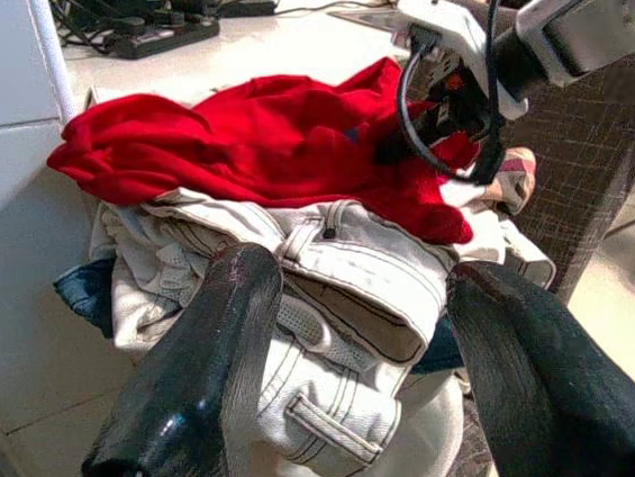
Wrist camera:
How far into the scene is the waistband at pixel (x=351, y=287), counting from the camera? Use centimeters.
about 25.5 centimeters
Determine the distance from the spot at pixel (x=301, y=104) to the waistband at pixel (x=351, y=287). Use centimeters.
about 23.3 centimeters
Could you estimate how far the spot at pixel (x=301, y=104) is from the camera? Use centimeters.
about 42.7 centimeters
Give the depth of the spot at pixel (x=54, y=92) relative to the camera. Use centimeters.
about 32.1 centimeters
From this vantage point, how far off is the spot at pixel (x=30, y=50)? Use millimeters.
about 300 millimeters
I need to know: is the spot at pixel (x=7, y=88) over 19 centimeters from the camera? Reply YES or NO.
YES
